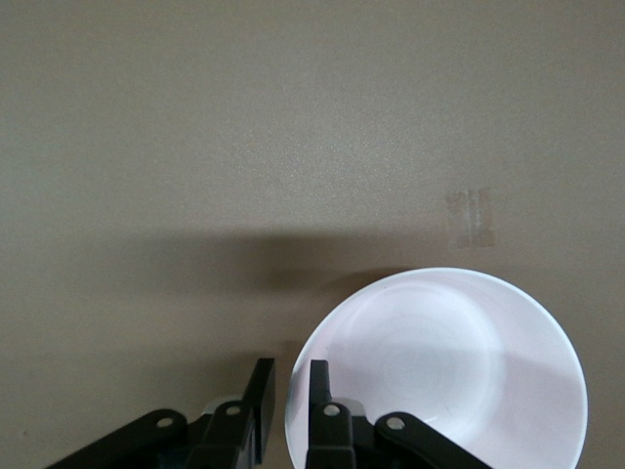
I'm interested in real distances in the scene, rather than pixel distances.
Euclidean pixel x=604, y=157–pixel x=604, y=214 ... 2.8 cm
Euclidean pixel x=65, y=20–pixel x=117, y=271 ... 12.3 cm
Euclidean pixel x=202, y=87–pixel x=401, y=355 ... 16.3 cm
pixel x=202, y=87 distance to camera ... 18.3 cm
viewer distance to pixel x=117, y=271 ... 19.1 cm
